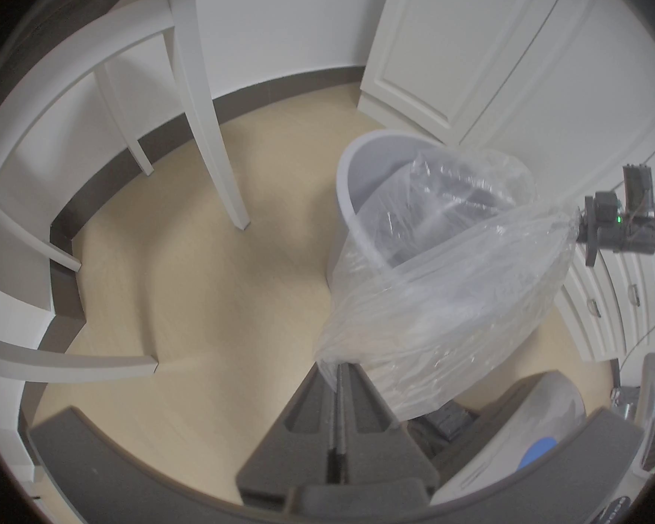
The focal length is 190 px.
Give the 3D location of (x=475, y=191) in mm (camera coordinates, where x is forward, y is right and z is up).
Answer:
(178, 171, 82)

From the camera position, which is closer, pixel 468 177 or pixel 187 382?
pixel 468 177

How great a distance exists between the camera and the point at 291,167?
467 millimetres

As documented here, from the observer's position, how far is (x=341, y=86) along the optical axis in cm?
70.3

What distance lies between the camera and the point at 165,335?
0.286m

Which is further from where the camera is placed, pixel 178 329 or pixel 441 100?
pixel 441 100

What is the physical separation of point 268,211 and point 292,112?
1.431 ft

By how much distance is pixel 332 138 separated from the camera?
536 millimetres

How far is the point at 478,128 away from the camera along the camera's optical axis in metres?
0.377

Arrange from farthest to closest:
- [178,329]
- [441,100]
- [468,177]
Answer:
[441,100] → [178,329] → [468,177]

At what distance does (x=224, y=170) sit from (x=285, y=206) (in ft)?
0.616

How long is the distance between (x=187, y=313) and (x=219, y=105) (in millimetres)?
595

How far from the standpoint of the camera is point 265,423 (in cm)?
26.1

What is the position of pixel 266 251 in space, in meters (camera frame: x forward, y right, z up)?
(0.378, -0.123, 0.021)

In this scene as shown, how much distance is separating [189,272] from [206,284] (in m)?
0.047

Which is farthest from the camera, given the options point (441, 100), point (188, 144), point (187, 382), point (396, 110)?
point (396, 110)

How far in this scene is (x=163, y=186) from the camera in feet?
1.291

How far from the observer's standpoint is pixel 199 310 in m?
0.317

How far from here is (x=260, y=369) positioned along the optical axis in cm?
29.5

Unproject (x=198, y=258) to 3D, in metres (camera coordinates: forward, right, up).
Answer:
(0.350, -0.263, 0.007)

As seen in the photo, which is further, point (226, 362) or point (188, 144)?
point (188, 144)

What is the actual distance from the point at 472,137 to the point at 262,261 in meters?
0.660

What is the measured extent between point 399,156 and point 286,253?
268 millimetres
